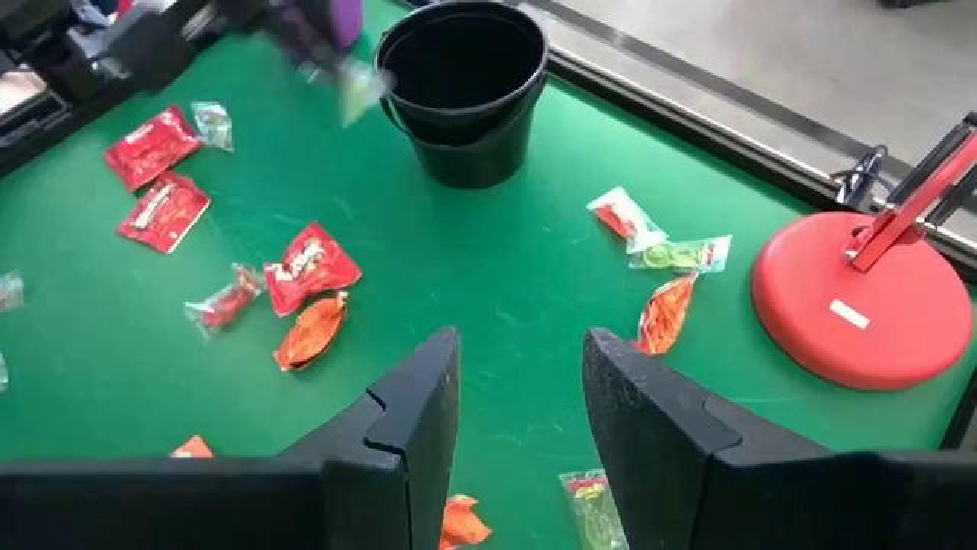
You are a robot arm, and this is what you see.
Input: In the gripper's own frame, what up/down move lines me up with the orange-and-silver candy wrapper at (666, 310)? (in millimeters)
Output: Down 107 millimetres.
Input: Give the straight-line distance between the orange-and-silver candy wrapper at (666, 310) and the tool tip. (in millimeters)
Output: About 305 millimetres.
